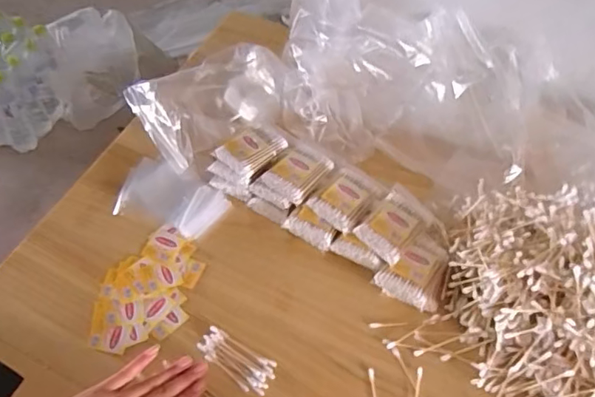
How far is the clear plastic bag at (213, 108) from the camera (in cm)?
74.4
